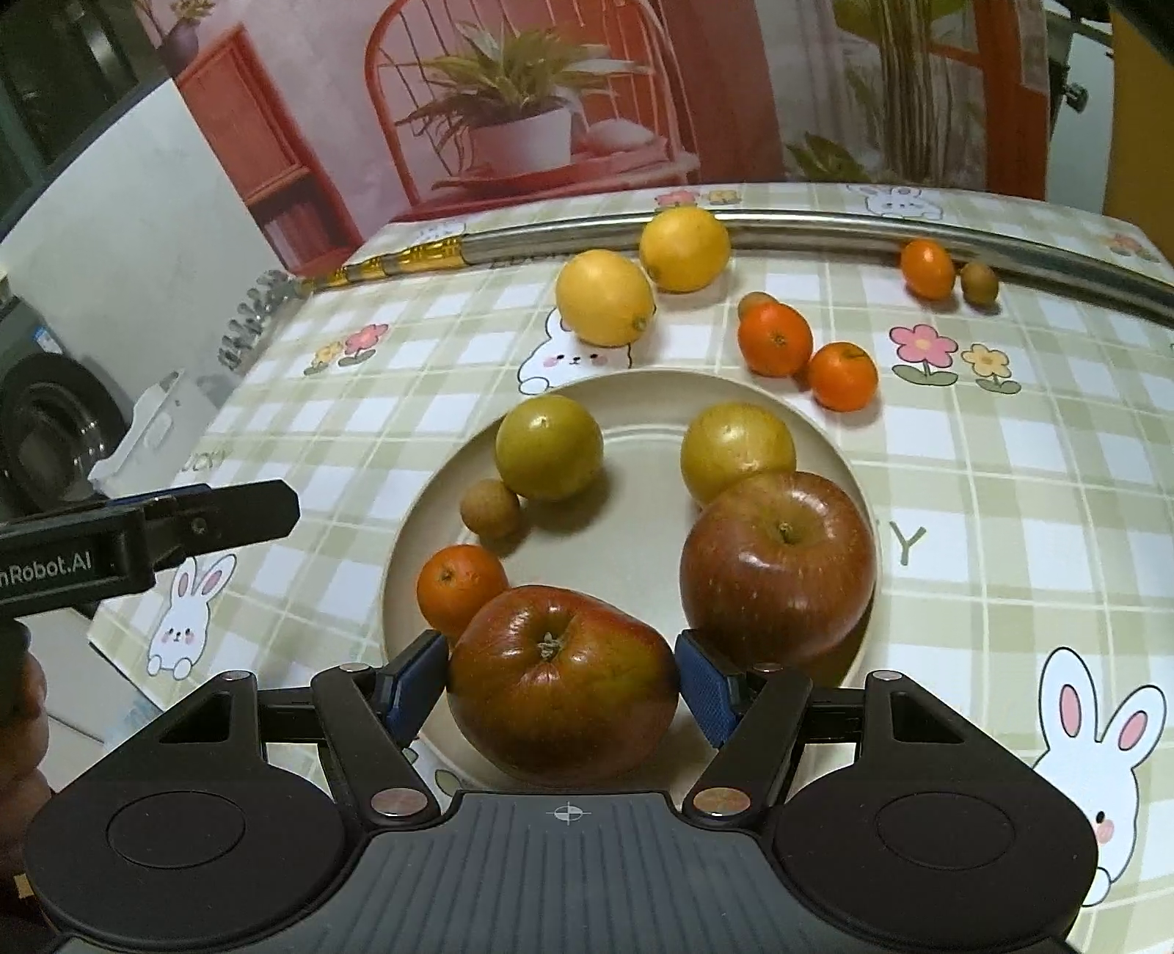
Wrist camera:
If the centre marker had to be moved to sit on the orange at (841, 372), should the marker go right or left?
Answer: right
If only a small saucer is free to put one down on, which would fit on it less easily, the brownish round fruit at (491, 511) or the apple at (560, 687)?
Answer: the apple
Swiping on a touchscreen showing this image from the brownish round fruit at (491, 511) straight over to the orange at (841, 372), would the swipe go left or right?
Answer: right
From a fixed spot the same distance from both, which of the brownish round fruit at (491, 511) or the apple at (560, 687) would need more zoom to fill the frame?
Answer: the brownish round fruit
